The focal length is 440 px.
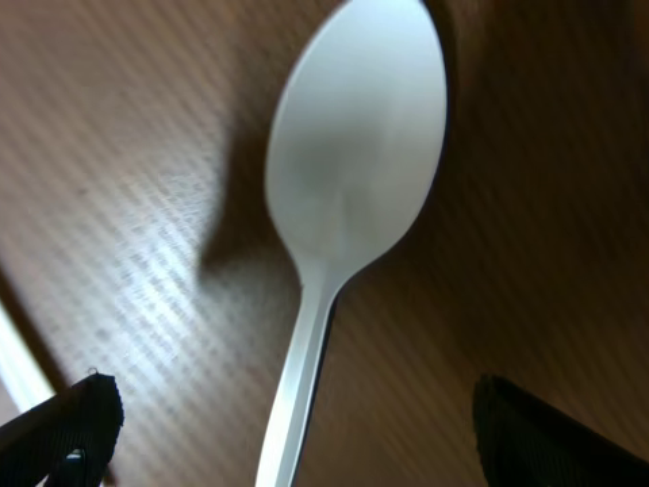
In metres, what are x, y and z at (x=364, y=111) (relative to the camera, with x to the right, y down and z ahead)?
(0.009, -0.031, 0.103)

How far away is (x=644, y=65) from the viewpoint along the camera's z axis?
0.106 m

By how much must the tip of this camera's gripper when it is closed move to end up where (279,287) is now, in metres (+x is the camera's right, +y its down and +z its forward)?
(-0.005, -0.022, 0.028)

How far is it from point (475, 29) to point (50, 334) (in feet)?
0.466

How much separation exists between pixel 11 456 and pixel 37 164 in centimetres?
7.9

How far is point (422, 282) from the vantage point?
0.122 metres

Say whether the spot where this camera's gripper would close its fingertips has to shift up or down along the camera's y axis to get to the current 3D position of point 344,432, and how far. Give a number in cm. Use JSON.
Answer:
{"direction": "down", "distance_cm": 2.5}

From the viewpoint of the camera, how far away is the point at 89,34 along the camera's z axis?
0.101 metres

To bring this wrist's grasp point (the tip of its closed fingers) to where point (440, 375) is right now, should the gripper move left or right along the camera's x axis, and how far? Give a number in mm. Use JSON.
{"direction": "right", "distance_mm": 42}

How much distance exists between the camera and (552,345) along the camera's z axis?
0.129 meters

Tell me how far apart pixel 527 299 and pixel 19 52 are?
0.146 m

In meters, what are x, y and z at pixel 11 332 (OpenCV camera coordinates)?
(-0.095, 0.027, 0.125)

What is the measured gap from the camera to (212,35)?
102 mm

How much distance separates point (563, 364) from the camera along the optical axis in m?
0.131

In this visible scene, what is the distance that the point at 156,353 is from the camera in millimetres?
129

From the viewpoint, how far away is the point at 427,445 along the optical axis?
0.460 ft

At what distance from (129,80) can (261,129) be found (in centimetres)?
3.5

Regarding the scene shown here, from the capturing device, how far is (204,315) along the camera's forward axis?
125 millimetres

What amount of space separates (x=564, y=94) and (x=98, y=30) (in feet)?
0.367

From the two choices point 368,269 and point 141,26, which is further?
point 368,269

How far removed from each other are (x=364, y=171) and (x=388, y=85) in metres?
0.022

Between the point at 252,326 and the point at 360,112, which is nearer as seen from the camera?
the point at 360,112

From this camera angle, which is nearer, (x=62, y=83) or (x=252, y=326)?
(x=62, y=83)

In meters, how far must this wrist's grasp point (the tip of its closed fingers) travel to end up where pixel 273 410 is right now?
0.043

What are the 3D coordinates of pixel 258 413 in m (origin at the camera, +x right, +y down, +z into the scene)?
(-0.021, 0.053, 0.136)
